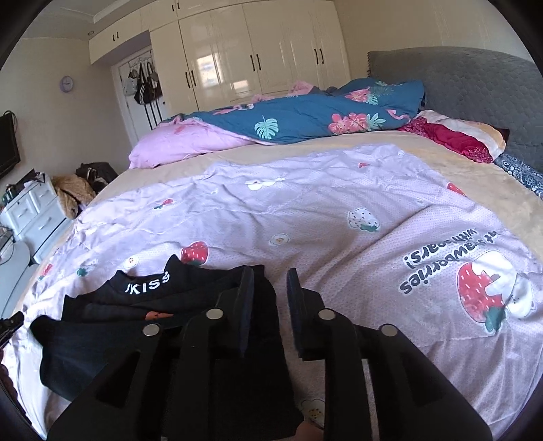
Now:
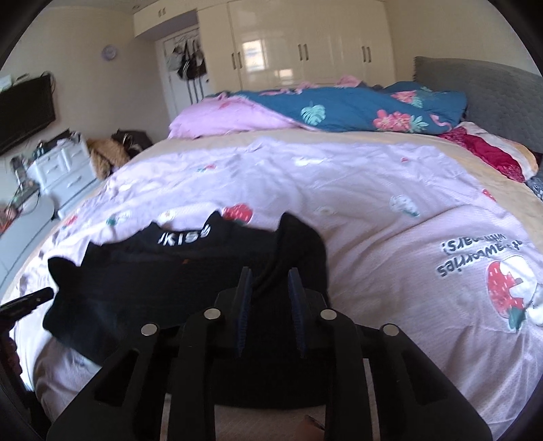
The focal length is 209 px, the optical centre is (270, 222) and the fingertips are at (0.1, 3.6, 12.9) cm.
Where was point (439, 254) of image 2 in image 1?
[402, 269]
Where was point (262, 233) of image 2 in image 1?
[218, 274]
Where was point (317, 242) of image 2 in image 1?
[267, 285]
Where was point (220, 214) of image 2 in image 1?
[177, 257]
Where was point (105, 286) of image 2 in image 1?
[86, 342]
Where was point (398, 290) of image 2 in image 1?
[359, 317]
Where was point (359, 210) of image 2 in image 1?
[314, 234]
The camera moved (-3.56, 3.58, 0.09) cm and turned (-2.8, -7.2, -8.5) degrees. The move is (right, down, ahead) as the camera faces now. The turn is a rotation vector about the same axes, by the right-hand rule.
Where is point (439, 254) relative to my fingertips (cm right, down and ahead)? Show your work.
Match in image 1: (402, 269)
Lens distortion: too large to triangulate
Depth by eye ≈ 21.2 cm
Right of the camera ≈ 23.2 cm
Down from the camera ≈ 4.4 cm
Offset = (right, down, depth) − fingertips = (23.2, 4.4, 21.2) − (0.1, 3.6, 12.9) = (23.1, 0.8, 8.3) cm
Would the fingertips close on that exact spot? no
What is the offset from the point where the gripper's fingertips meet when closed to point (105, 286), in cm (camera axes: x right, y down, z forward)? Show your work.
Match in image 1: (86, 342)
Lens distortion: too large to triangulate
Depth by eye ≈ 22.0 cm
Right of the camera ≈ -23.8 cm
Down from the camera ≈ 9.2 cm
Offset = (right, down, depth) − fingertips = (-23.8, 9.2, 22.0) − (0.1, 3.6, 12.9) = (-23.9, 5.6, 9.1) cm
Would the fingertips close on that exact spot? no
